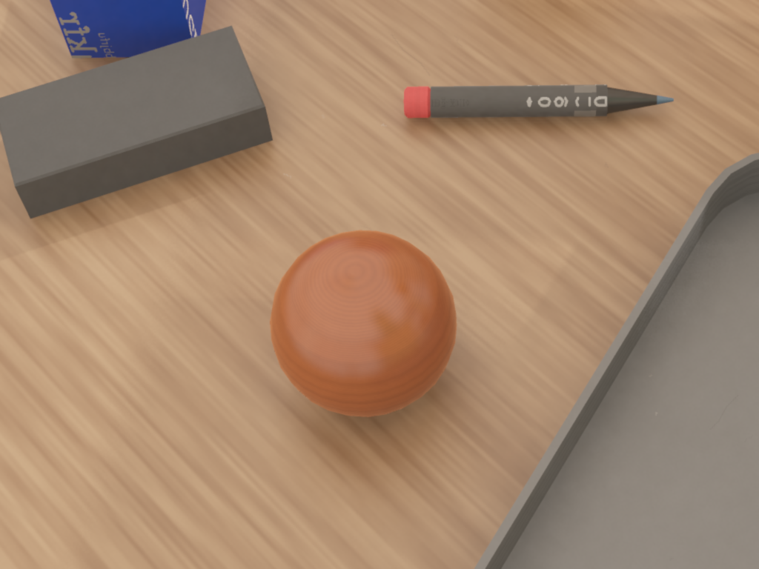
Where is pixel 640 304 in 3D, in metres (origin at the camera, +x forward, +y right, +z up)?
(0.419, 0.080, -0.006)

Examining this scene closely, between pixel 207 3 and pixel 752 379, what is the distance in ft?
0.85

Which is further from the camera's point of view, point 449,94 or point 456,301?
point 449,94

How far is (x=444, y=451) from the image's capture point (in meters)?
0.42

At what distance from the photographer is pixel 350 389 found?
0.40m

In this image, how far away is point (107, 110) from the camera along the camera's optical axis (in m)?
0.48

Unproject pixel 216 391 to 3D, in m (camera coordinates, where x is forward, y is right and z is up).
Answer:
(0.440, -0.053, -0.034)

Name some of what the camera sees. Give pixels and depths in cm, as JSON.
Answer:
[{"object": "marker", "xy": [523, 101], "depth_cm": 48.4}, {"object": "box", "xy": [131, 121], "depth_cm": 48.0}]

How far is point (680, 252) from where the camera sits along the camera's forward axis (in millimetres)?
434

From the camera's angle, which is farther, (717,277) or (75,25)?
(75,25)

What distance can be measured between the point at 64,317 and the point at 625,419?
18.9 centimetres

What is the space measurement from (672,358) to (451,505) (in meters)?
0.09

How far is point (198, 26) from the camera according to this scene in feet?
1.72

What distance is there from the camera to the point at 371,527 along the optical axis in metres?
0.41

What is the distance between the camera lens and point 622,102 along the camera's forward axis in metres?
0.48

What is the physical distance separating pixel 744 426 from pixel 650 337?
0.04m

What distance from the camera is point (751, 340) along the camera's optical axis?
1.415ft

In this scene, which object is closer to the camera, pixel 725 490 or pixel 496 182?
pixel 725 490
